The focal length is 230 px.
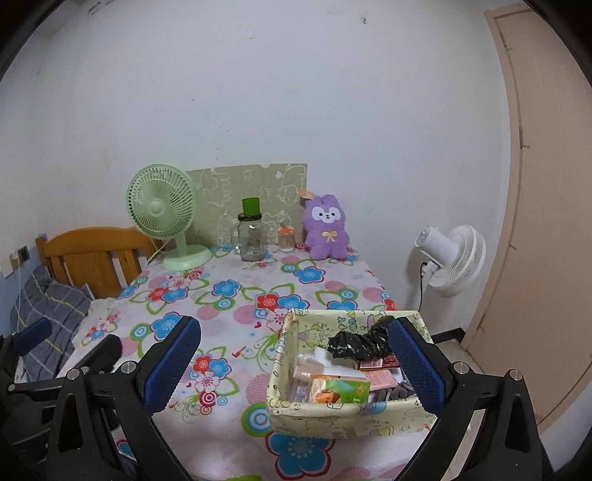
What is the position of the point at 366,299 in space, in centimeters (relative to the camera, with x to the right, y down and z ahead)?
(16.5, 10.4, 49.2)

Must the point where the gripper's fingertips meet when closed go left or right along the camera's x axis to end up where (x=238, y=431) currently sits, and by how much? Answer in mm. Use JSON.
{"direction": "left", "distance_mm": 72}

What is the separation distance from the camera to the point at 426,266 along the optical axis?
726 millimetres

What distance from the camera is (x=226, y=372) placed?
31.3 cm

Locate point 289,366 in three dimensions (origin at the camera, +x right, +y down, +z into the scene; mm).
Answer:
(-5, 144, 266)

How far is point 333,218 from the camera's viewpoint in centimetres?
68.8

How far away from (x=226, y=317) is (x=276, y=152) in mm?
532

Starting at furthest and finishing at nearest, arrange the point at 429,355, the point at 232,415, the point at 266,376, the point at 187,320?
the point at 266,376
the point at 232,415
the point at 187,320
the point at 429,355

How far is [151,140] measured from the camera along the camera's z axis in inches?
24.53

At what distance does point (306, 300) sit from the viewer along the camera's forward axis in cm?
49.7

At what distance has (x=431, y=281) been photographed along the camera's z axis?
738 millimetres

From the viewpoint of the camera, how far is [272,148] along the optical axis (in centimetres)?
68.6

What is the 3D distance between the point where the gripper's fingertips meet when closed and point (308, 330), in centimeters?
20.3

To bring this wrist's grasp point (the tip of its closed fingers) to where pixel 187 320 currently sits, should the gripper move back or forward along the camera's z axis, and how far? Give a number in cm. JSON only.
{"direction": "back", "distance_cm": 3.2}

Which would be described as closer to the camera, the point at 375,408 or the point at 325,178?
the point at 375,408

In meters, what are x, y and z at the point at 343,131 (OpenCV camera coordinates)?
(0.167, -0.411, 0.676)

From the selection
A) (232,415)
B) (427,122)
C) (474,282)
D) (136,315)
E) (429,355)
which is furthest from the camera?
(474,282)

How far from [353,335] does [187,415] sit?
0.256 metres

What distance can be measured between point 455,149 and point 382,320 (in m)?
0.870

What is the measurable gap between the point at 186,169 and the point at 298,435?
78.9cm

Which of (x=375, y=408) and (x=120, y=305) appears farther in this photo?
(x=120, y=305)

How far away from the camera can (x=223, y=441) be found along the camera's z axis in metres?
0.202

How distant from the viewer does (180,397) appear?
0.840ft

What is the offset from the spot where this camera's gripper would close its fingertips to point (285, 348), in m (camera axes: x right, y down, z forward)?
(-0.012, 0.076, 0.123)

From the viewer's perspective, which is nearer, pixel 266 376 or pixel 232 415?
pixel 232 415

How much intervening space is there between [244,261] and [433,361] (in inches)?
25.64

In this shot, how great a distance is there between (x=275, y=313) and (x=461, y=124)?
102.1cm
